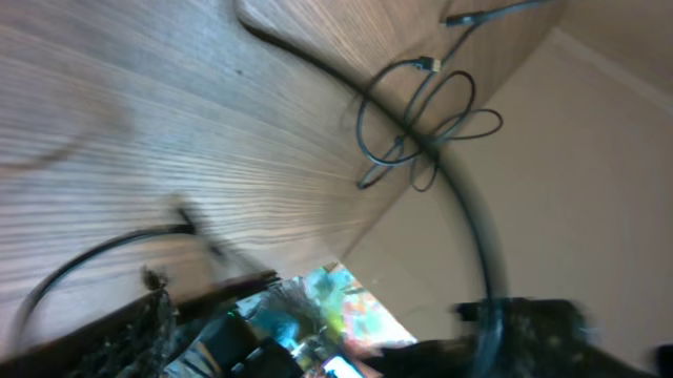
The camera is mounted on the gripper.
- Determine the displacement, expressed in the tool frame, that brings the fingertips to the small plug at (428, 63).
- right: 10.5 cm, up: 3.1 cm, forward: 34.7 cm
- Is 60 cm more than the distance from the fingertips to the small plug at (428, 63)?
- yes
